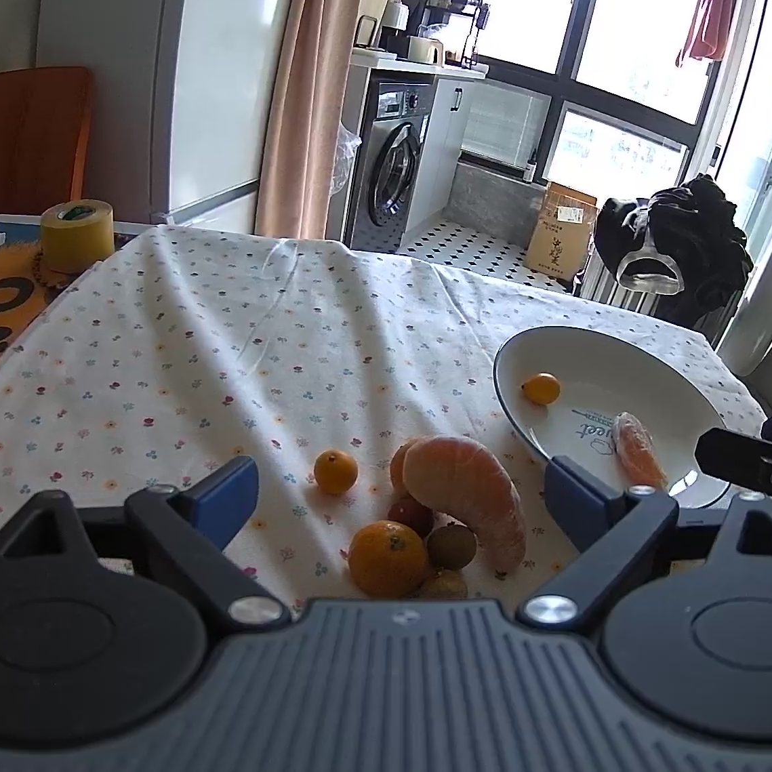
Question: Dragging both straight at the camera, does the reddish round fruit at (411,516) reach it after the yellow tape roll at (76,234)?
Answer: no

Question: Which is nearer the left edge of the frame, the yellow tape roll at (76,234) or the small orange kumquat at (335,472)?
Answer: the yellow tape roll

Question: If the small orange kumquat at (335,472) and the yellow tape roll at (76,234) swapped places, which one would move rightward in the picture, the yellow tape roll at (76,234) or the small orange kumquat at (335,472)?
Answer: the yellow tape roll

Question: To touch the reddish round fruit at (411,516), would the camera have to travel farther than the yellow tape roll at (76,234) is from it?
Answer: no

